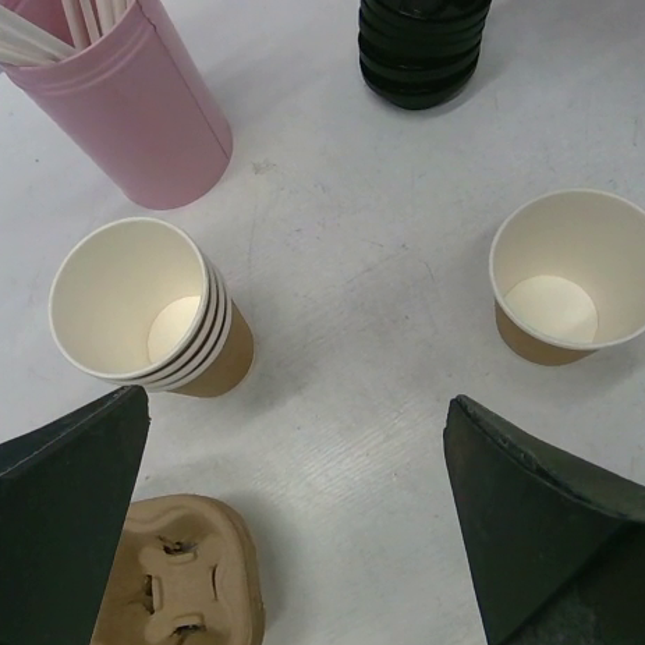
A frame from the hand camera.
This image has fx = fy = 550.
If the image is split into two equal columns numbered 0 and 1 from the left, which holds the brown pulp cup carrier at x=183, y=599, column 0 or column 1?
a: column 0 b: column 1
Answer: a
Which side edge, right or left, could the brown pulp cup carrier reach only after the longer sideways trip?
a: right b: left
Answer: a
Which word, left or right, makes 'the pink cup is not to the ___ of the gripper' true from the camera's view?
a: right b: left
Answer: a
